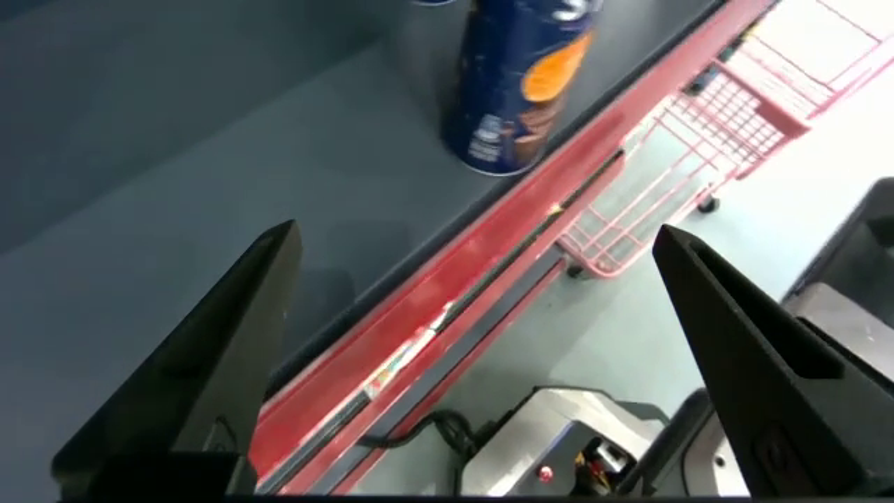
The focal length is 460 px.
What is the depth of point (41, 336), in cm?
21.8
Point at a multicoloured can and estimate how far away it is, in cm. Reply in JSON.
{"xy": [528, 35], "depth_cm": 19.7}
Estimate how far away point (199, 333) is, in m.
0.085
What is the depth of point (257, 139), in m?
0.280
